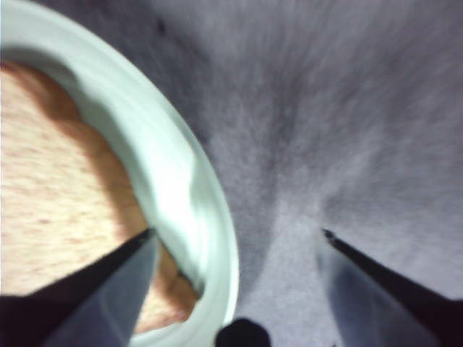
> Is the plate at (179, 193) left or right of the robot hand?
Left.
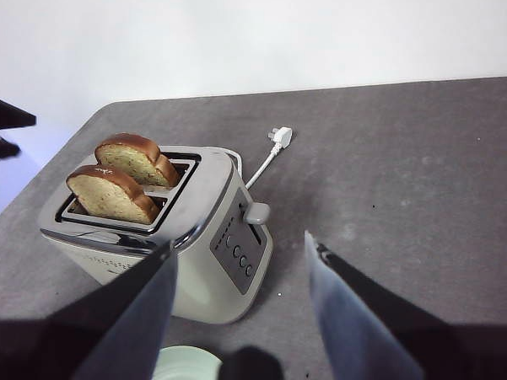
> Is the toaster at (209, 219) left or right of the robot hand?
Left.
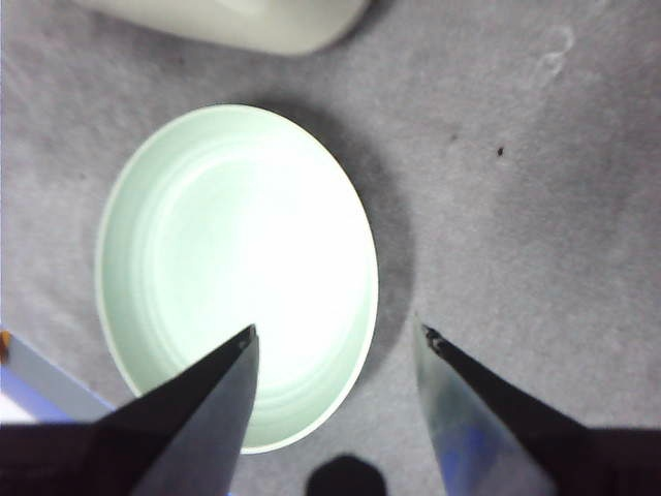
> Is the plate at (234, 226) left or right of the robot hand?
Left.
